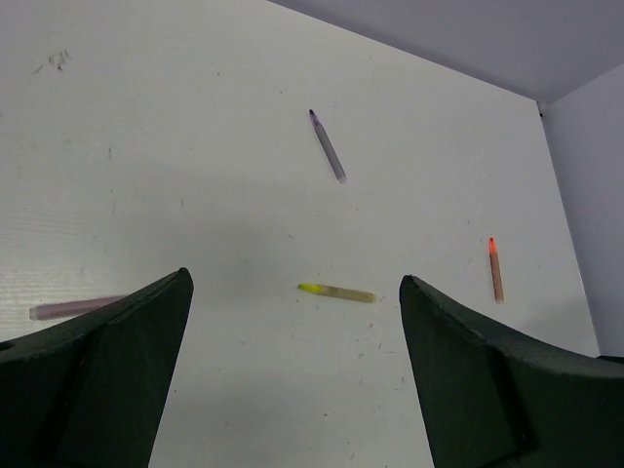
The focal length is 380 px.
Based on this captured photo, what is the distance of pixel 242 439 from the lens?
369mm

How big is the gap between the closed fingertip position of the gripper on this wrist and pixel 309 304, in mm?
297

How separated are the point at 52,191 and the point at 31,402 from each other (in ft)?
1.14

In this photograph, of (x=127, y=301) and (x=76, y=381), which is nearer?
(x=76, y=381)

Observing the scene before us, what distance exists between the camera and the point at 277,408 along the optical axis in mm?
393

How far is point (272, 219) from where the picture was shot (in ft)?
1.46

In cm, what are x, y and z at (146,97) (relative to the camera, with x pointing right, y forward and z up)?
(-17.8, 41.2, 15.1)

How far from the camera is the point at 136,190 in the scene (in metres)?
0.38

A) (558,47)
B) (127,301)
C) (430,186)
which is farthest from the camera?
(558,47)

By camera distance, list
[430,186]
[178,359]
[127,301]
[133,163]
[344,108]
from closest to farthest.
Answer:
1. [127,301]
2. [178,359]
3. [133,163]
4. [344,108]
5. [430,186]

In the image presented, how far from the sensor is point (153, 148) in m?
0.40

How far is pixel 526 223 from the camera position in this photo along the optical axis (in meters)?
0.68

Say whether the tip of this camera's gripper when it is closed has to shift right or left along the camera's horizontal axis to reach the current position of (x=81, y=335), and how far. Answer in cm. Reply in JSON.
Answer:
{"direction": "left", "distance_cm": 4.6}

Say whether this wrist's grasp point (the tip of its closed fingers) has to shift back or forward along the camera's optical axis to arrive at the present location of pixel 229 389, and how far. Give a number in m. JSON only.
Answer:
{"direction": "forward", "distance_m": 0.227}

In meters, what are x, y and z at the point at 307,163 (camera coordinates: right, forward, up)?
(-0.004, 0.489, 0.094)

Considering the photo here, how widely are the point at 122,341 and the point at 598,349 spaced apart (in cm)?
84.8

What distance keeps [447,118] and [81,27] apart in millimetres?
538

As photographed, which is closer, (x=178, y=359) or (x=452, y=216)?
(x=178, y=359)

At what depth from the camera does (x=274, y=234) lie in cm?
44.2

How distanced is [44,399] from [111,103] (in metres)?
0.40

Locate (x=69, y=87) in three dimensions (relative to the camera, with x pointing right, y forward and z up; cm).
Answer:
(-24.1, 37.7, 14.9)

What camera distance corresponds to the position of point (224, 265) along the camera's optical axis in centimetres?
40.5

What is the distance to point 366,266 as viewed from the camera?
0.49m

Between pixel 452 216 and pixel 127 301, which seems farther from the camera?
pixel 452 216

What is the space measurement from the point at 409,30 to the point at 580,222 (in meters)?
0.53

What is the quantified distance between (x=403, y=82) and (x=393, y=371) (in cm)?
44.7

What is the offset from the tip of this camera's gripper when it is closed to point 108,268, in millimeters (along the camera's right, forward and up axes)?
(-182, 204, -12)
